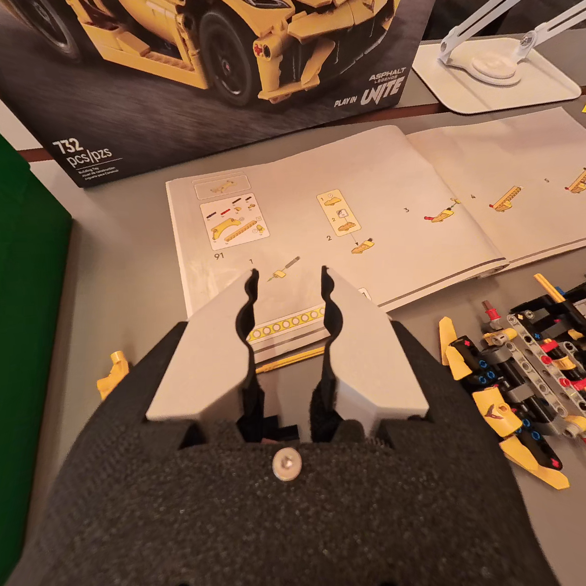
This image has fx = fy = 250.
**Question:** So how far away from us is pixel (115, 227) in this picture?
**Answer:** About 22.7 centimeters

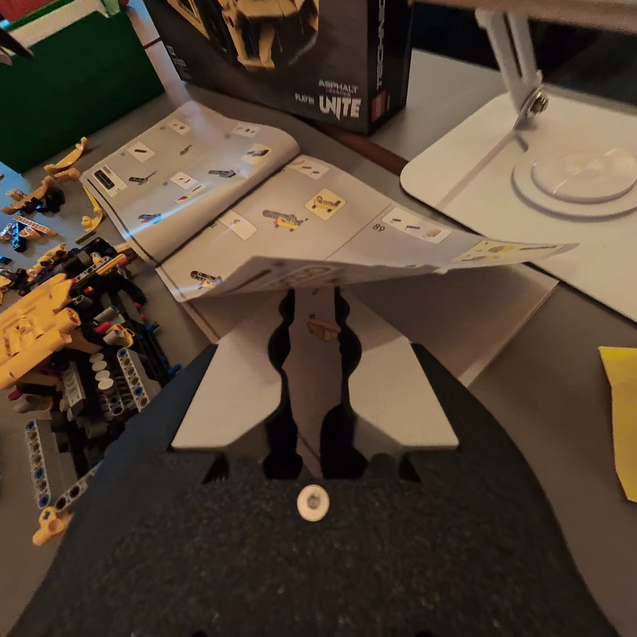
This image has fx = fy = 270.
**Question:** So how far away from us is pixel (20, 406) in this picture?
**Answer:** About 16.3 centimeters

